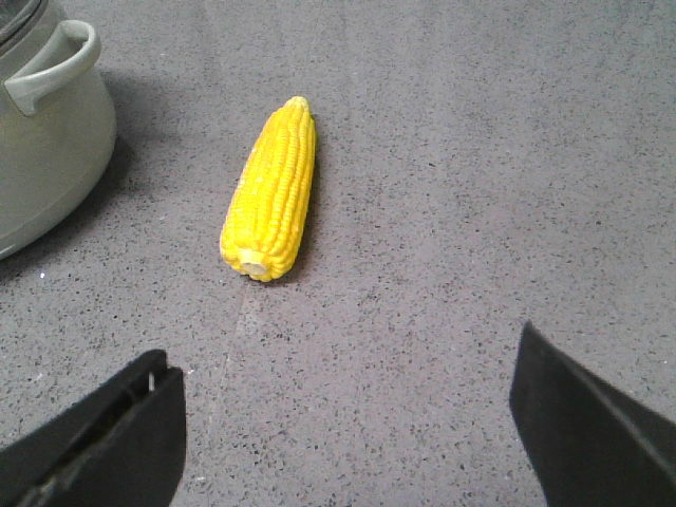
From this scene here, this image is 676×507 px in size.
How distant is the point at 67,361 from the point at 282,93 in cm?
29.6

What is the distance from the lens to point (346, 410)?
29.1 centimetres

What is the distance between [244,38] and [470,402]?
1.460 ft

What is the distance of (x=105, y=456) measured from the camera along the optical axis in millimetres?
84

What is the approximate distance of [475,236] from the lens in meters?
0.366

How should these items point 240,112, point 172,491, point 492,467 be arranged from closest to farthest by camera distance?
point 172,491, point 492,467, point 240,112

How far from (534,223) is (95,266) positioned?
312 millimetres

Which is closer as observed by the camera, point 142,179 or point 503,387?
point 503,387

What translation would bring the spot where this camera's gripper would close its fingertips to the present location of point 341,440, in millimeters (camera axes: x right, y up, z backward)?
(1, -75, -164)

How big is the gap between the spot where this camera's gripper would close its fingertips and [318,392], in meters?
0.190

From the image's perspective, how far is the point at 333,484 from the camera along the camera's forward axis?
26.6cm

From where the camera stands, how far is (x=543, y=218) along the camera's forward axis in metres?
0.373

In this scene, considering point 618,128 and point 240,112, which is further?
point 240,112

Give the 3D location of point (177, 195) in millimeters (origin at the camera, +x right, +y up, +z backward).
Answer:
(-124, 36, -411)

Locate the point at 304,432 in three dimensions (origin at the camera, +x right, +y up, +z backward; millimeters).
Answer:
(-16, -104, -284)

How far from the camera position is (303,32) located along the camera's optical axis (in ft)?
1.846

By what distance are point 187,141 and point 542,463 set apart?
411mm

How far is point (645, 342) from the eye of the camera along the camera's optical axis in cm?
30.6

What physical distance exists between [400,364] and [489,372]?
0.165ft

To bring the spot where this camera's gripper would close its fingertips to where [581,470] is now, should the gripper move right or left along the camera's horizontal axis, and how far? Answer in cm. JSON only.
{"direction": "right", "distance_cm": 3.8}

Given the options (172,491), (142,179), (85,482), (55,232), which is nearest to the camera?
(85,482)

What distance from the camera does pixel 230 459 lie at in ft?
0.910

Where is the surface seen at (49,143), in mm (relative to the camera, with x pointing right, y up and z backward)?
(-186, 64, -341)

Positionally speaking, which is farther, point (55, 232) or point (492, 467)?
point (55, 232)

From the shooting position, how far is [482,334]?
31.6 cm

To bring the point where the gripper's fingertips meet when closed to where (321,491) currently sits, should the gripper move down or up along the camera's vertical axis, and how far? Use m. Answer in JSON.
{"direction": "down", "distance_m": 0.095}

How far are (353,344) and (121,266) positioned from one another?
17.5 centimetres
